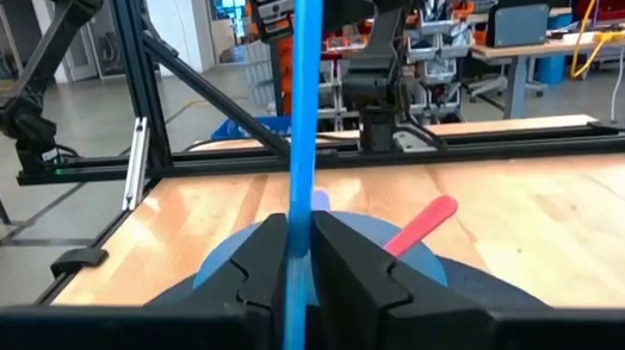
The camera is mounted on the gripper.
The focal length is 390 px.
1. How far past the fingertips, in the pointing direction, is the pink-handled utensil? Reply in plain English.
Looks like 0.164 m.
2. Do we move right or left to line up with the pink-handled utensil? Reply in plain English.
Easy: right.
